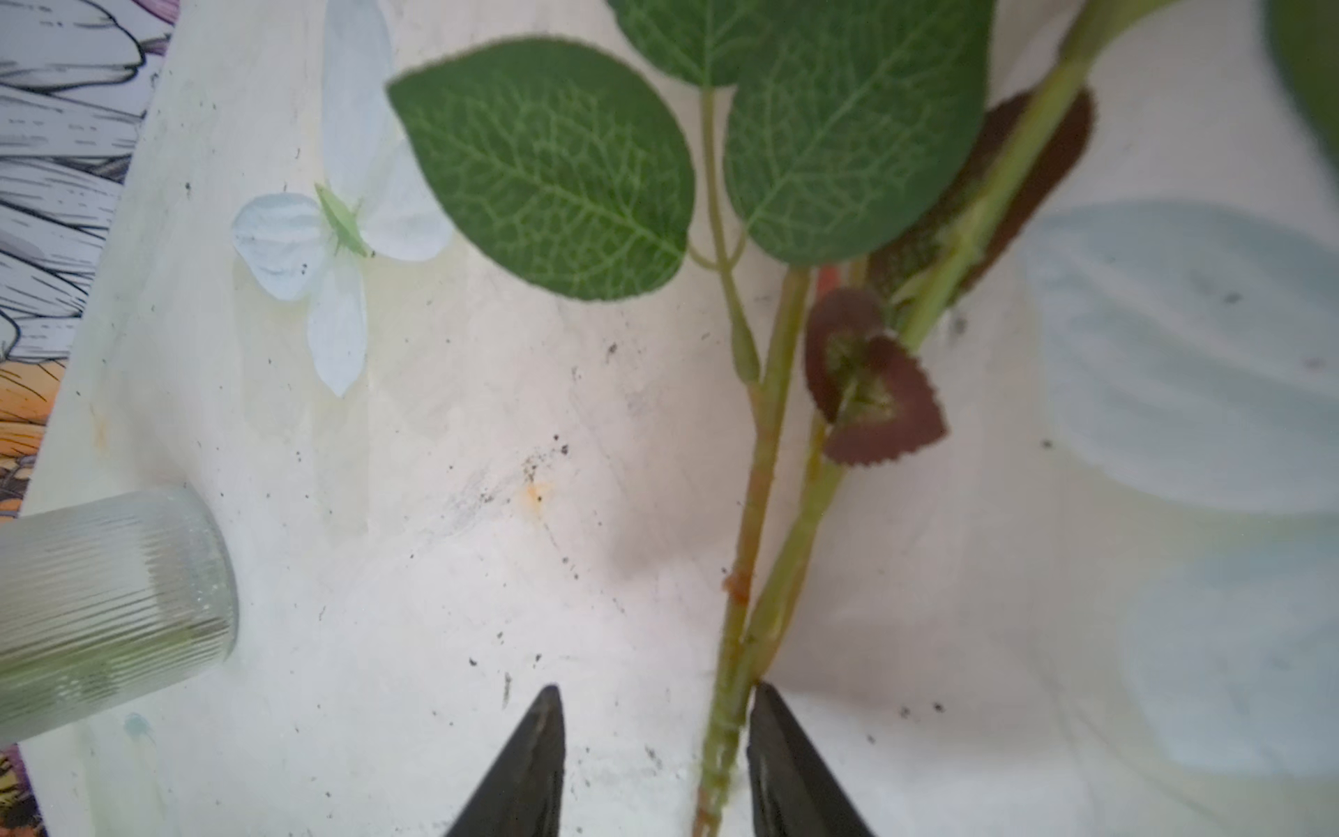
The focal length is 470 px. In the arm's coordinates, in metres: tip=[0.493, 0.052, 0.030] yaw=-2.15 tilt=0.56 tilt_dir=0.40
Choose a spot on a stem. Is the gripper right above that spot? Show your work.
Stem: pixel (741, 338)
Spot straight below the gripper: (697, 652)
Offset right in the image ~ 0.008 m
Offset up in the image ~ 0.068 m
Image right, in the arm's axes = (cos(yaw), sin(yaw)) = (cos(-2.15), sin(-2.15)) = (-0.547, -0.837)
Image up, in the arm's axes = (-sin(yaw), cos(yaw)) = (0.837, -0.547)
Move = offset right * image right + offset up * image up = 0.008 * (-0.547, -0.837) + 0.068 * (0.837, -0.547) = (0.053, -0.044) m
Target = tip + move = (0.493, 0.052) + (0.053, -0.044) = (0.546, 0.008) m
Distance to move = sqrt(0.053**2 + (-0.044)**2) = 0.069 m
Lined up (within 0.02 m)? 0.069 >= 0.02, so no
